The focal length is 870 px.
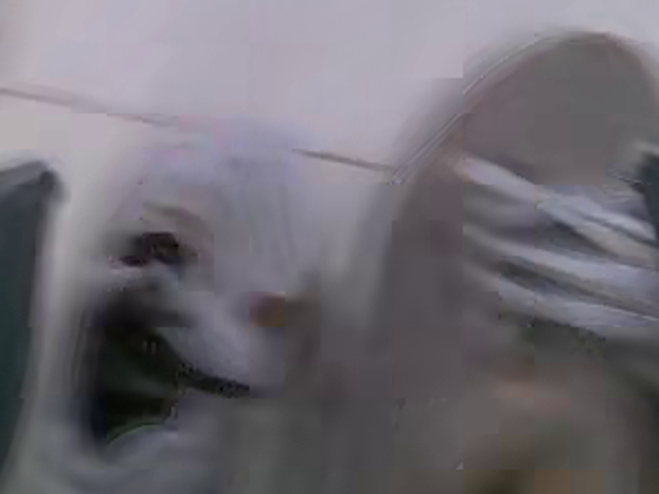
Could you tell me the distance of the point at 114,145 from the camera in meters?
0.33

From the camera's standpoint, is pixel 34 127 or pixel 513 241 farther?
pixel 34 127

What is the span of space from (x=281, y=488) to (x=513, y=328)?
72 mm

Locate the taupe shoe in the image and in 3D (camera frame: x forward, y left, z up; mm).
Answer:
(537, 259), at (239, -56, -3)

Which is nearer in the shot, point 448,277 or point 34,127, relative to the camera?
point 448,277

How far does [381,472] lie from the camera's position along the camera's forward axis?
0.658 feet

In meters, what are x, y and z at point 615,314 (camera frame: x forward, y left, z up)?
(0.230, -0.072, -0.017)

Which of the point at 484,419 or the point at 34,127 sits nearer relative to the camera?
the point at 484,419

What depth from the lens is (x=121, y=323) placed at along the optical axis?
22.1 cm

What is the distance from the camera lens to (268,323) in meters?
0.26

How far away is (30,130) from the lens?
33.1 cm

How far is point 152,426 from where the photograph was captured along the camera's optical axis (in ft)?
0.70

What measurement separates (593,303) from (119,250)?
0.12m

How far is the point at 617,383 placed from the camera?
217mm

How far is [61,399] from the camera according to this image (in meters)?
0.21

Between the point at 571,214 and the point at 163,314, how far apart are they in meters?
0.12

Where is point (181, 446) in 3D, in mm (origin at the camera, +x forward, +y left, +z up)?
(218, 37, -49)

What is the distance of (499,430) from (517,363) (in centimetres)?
1.8
